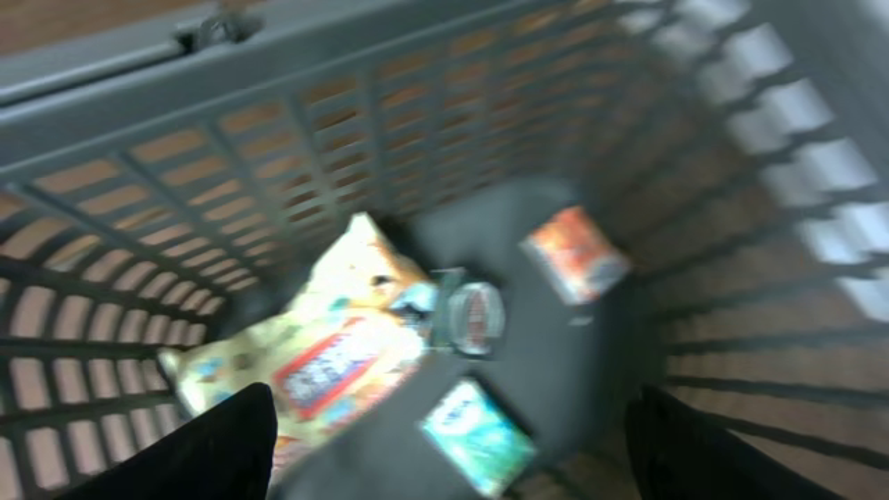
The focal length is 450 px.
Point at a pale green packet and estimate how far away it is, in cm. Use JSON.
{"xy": [489, 449], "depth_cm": 33.7}
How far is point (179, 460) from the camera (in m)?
0.066
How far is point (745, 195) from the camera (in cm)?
27.3
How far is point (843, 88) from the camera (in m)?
0.209
